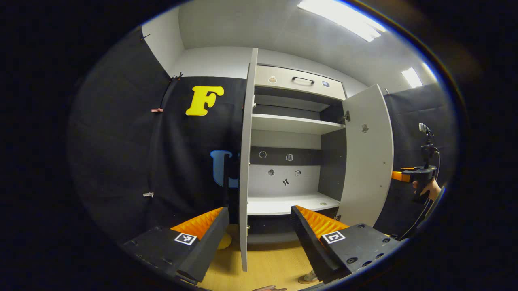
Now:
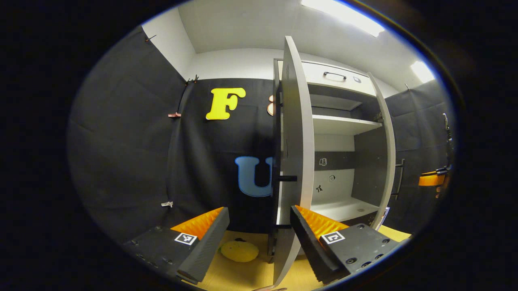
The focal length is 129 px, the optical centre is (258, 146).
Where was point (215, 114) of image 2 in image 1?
[194, 110]
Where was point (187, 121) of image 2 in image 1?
[168, 116]
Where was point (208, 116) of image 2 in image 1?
[187, 112]
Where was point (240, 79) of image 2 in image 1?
[221, 78]
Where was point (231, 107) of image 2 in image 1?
[209, 104]
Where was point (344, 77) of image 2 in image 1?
[312, 82]
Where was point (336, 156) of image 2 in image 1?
[302, 153]
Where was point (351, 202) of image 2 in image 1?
[315, 196]
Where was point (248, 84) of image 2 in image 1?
[228, 83]
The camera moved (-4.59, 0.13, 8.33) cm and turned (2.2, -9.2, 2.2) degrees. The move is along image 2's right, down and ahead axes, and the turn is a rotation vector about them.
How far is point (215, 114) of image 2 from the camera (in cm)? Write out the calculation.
Same point in image 1: (194, 110)
Lens distortion: too large to triangulate
Depth by eye ≈ 86.8 cm
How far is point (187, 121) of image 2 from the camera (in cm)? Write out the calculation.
Same point in image 1: (168, 116)
Lens distortion: too large to triangulate
Depth by eye ≈ 83.9 cm
